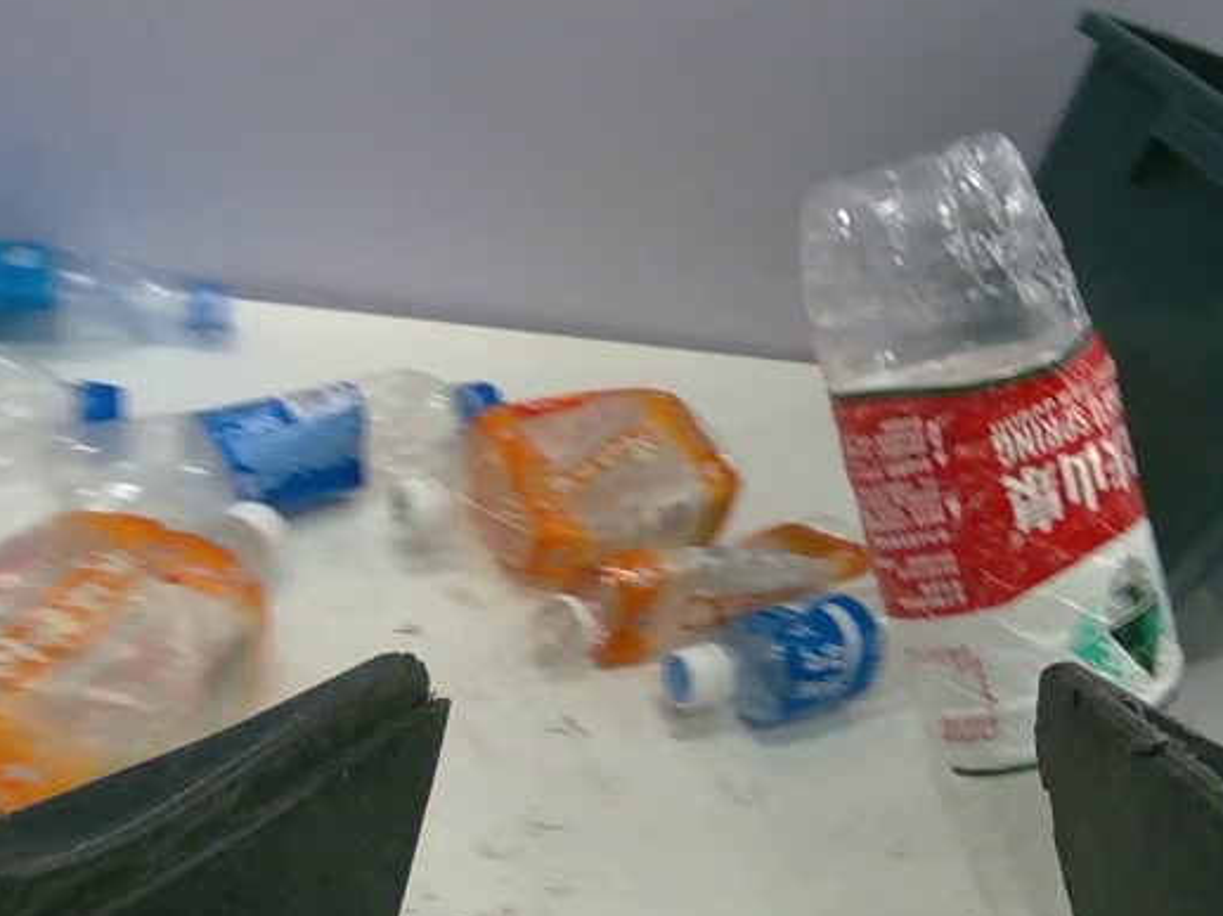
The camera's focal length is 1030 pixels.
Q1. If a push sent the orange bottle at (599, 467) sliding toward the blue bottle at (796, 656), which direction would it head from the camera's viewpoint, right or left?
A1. Right.

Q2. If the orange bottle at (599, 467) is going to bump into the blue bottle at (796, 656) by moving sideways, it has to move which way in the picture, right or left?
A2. Right.

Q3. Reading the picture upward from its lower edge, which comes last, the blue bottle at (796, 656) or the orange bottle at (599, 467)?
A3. The orange bottle.

